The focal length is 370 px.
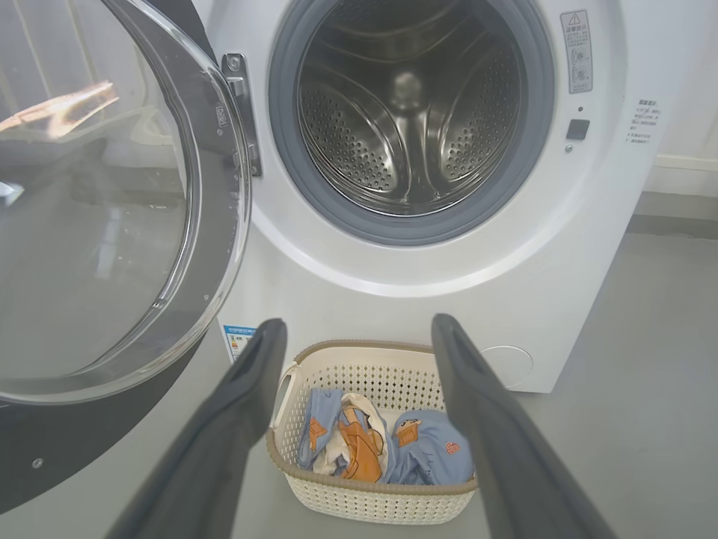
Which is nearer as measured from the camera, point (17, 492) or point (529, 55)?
point (17, 492)

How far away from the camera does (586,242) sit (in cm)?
46.6

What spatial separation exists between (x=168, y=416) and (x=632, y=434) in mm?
774

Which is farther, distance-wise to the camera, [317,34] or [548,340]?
[548,340]

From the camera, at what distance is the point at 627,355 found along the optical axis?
0.738 metres

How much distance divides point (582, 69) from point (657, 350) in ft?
2.186

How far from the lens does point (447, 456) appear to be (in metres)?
0.502

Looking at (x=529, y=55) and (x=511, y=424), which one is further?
(x=529, y=55)

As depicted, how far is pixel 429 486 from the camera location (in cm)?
39.3

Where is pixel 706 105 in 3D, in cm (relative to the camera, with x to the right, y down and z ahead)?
(113.0, -53.2, 110.9)

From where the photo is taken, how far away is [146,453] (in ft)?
1.866

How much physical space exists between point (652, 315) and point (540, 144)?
69.7 centimetres

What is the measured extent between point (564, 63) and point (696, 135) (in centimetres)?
123.6

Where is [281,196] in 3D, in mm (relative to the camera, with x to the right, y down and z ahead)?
(-104, -97, 495)

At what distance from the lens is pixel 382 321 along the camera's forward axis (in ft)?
1.903

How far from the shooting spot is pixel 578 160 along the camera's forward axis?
425 mm

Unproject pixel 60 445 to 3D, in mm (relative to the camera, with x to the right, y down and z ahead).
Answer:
(-222, 132, 272)

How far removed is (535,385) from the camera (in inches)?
24.60

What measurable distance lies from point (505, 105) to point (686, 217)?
1.215 m

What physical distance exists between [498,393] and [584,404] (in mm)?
703

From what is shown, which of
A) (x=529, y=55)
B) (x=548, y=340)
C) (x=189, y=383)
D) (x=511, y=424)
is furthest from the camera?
(x=189, y=383)

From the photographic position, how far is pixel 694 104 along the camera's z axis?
1.112m

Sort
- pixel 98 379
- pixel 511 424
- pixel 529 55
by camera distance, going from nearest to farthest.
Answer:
pixel 511 424 → pixel 98 379 → pixel 529 55
